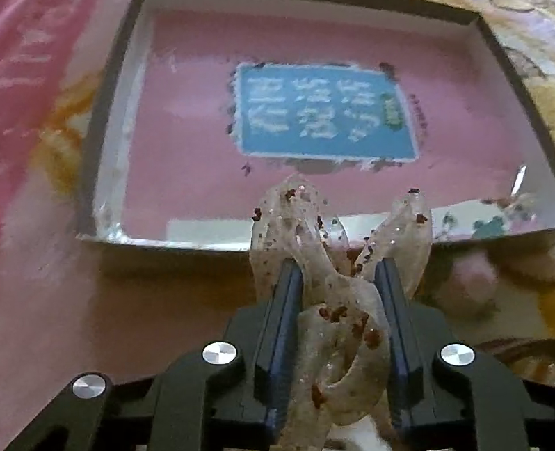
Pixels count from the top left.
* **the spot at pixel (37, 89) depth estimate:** 0.26 meters
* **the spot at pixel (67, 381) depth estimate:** 0.19 meters
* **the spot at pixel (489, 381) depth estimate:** 0.07 meters
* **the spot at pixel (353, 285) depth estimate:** 0.11 meters
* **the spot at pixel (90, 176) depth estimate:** 0.21 meters
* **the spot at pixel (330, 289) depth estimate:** 0.11 meters
